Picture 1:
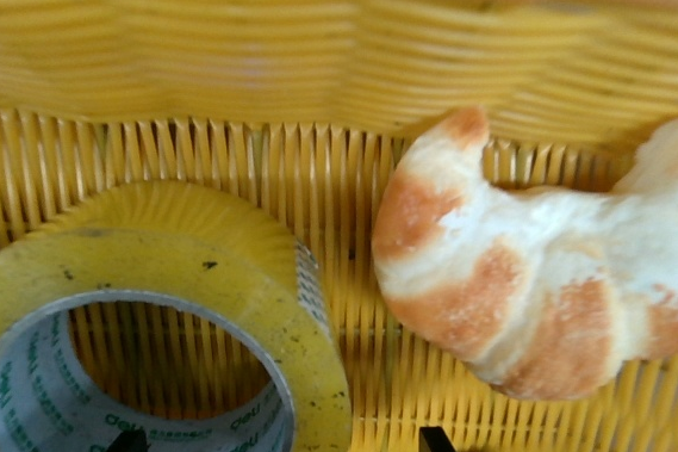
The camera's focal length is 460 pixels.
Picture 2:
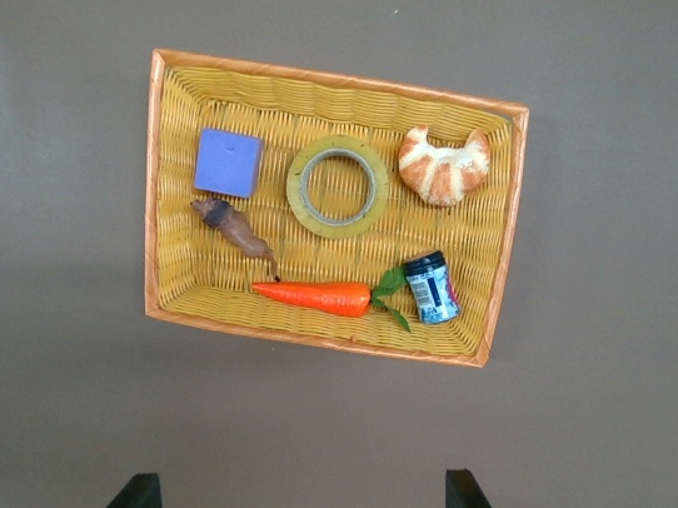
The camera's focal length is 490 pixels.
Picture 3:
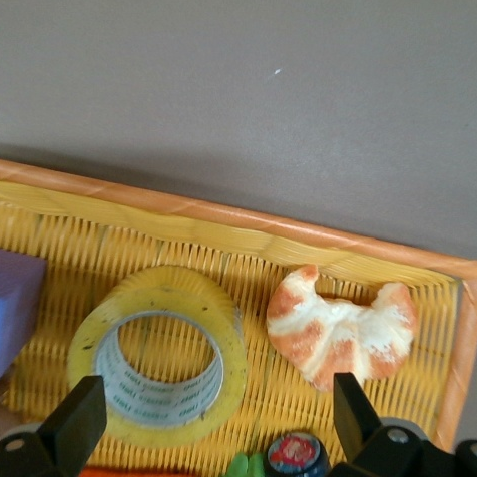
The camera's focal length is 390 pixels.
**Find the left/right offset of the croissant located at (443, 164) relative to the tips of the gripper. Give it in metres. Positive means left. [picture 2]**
-0.129

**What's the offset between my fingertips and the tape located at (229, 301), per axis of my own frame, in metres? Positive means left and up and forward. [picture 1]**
+0.009, +0.058, -0.050

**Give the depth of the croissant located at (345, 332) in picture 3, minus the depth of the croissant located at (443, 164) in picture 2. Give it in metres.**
-0.270

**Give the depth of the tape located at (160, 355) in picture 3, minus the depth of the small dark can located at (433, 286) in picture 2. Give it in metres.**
-0.253

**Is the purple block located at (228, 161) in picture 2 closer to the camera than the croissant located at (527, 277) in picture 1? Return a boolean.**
false

